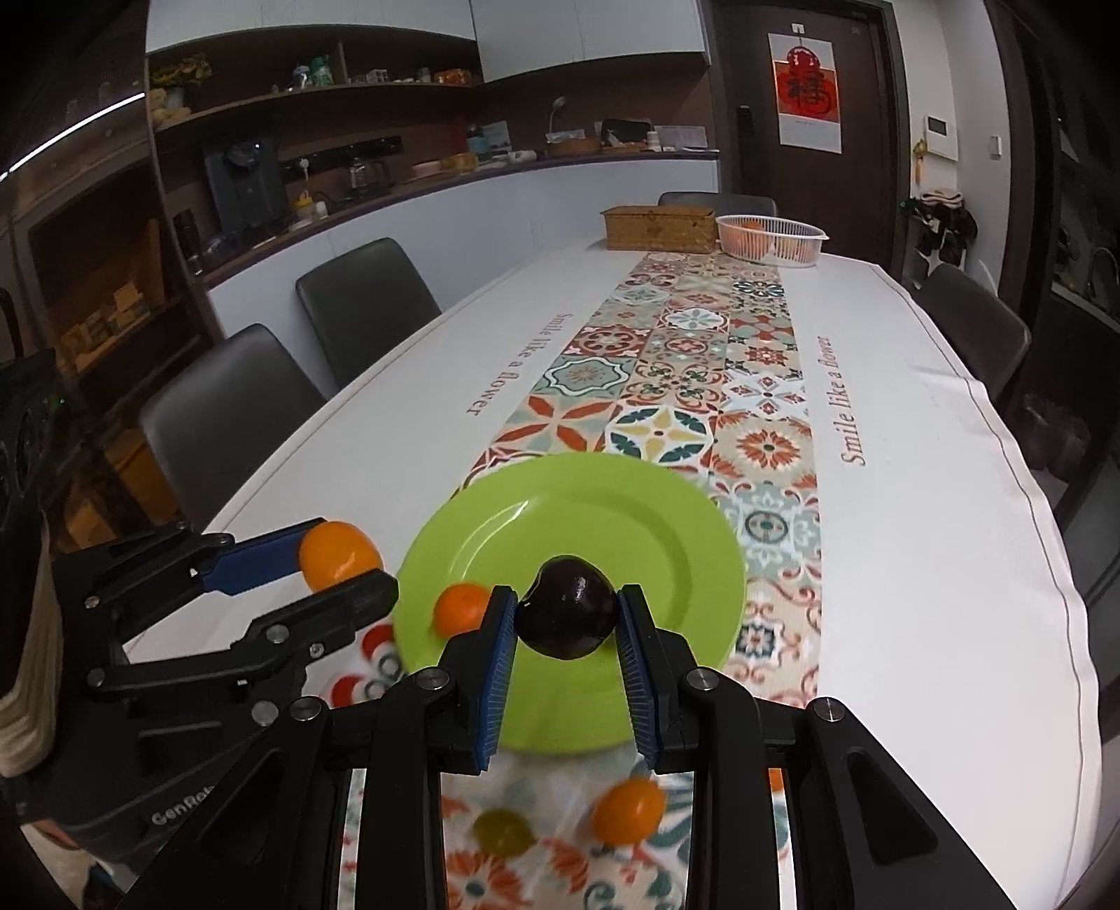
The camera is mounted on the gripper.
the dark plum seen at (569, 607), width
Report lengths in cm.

About 2.5 cm, judging by the image.

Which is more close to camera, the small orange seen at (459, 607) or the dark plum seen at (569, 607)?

Looks like the dark plum.

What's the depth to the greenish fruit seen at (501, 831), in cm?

The depth is 14.8 cm.

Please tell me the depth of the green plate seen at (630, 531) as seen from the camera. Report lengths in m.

It's 0.292 m away.

